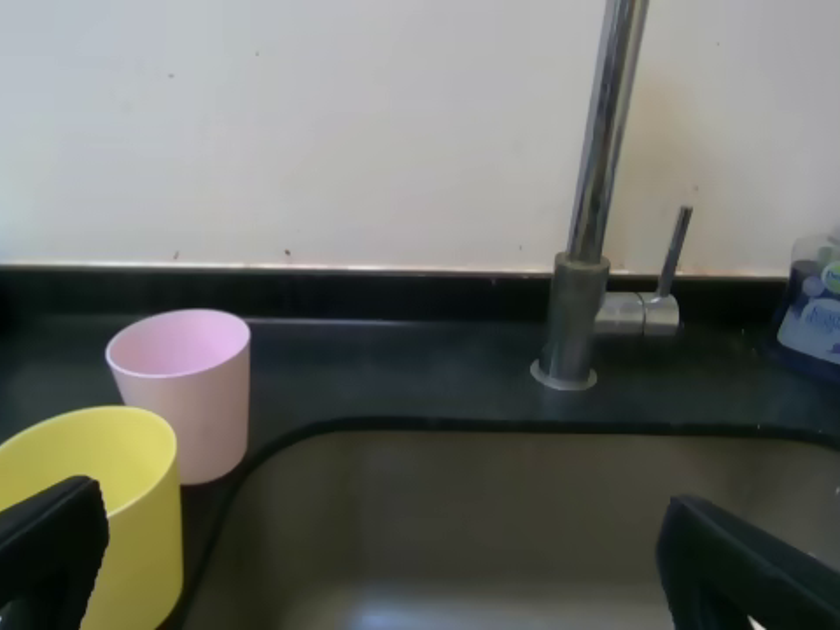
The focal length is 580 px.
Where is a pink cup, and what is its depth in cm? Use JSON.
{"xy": [177, 356], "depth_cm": 35.4}
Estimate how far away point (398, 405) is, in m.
0.40
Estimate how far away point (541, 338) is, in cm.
48.6
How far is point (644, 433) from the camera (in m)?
0.39
